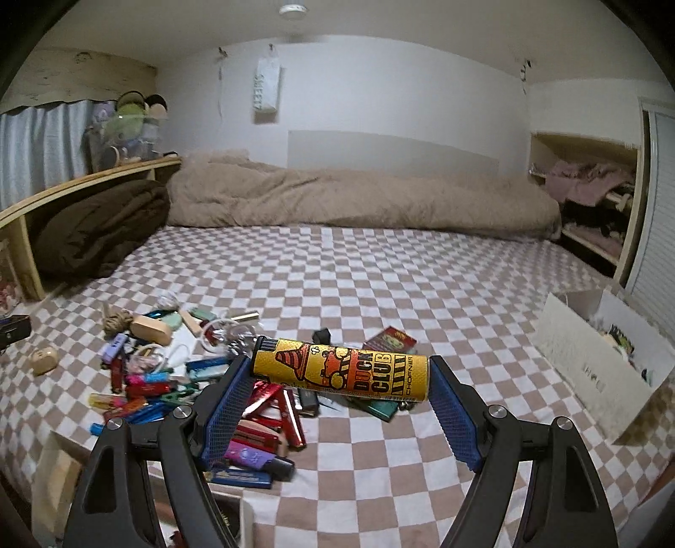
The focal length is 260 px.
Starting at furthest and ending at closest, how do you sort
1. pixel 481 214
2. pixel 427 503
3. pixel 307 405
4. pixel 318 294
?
1. pixel 481 214
2. pixel 318 294
3. pixel 307 405
4. pixel 427 503

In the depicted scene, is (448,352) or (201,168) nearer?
(448,352)

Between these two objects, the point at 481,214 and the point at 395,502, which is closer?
the point at 395,502

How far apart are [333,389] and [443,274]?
559 millimetres

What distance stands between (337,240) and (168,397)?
24.97 inches

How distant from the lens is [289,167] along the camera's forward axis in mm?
1067

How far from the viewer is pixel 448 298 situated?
0.507 meters

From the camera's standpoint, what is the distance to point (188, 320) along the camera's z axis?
422mm

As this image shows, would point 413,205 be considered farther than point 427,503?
Yes

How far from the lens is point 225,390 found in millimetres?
83

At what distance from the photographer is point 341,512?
17.8cm

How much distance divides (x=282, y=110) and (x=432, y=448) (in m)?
1.252

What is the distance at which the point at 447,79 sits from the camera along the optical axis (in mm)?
836

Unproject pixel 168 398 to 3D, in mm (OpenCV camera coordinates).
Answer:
(-218, 139, 265)

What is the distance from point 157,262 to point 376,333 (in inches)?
25.12

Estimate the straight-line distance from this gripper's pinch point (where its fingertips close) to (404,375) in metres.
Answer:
0.037

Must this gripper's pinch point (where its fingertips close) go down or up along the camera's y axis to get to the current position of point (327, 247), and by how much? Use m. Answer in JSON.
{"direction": "up", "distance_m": 0.157}

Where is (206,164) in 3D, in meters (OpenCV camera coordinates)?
(-0.555, -0.529, 0.911)

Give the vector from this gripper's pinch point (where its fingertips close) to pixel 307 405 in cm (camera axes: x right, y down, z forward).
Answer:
(-3.7, 10.0, 15.9)

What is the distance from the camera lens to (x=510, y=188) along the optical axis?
83.4 cm

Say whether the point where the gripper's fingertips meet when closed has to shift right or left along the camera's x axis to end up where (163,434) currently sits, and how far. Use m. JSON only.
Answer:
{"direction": "left", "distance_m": 0.054}

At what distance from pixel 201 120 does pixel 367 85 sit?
79.8 cm

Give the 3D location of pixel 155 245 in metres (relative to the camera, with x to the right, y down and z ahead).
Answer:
(-0.614, -0.149, 0.718)

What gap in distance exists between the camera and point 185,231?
2.760 ft

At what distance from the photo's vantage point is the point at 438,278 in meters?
0.580

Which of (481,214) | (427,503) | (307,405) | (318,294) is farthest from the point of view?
(481,214)

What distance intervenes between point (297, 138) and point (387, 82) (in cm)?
49.1
